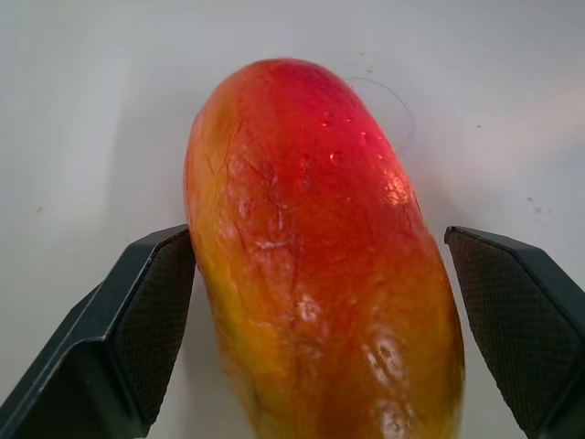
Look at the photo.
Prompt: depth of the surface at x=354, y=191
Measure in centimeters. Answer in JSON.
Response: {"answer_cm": 7.0}

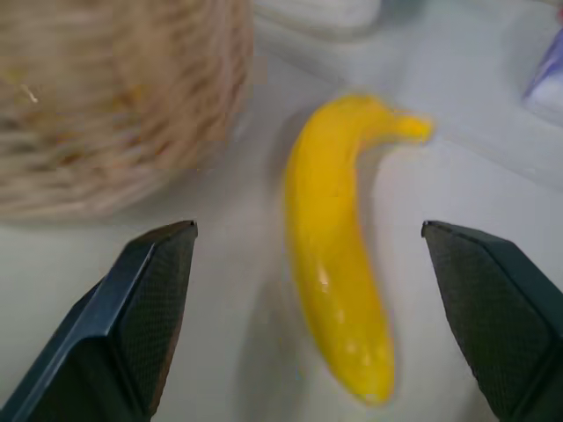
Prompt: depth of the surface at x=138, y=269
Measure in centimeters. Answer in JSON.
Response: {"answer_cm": 6.7}

